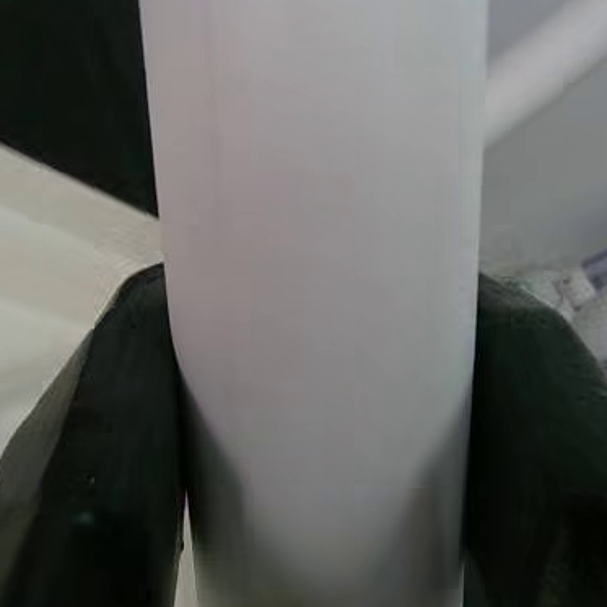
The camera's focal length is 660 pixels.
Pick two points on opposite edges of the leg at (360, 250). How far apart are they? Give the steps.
True size: about 3.2 cm
Edges: (165, 250), (477, 250)
Apparent size = 477 - 165 = 312 px
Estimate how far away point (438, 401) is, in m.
0.07
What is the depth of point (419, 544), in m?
0.07
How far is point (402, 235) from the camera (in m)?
0.06
